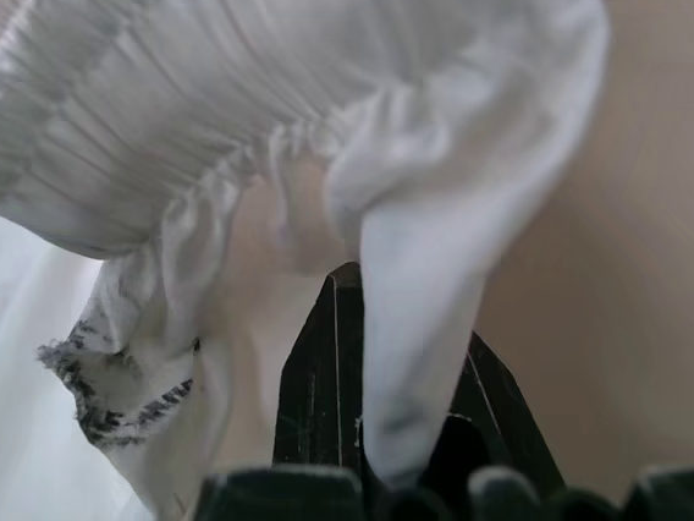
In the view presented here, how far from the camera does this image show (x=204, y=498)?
45mm

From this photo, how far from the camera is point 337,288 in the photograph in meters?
0.077

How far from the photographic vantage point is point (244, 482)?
0.046 metres

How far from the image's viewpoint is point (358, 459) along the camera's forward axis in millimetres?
57

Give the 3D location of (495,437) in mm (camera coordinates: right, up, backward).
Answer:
(18, -22, -59)

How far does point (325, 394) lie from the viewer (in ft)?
0.204

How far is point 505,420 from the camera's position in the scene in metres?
0.061

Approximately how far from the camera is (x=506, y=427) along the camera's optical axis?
0.061 m

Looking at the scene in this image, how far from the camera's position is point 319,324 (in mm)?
71

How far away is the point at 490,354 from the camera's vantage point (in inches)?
2.73
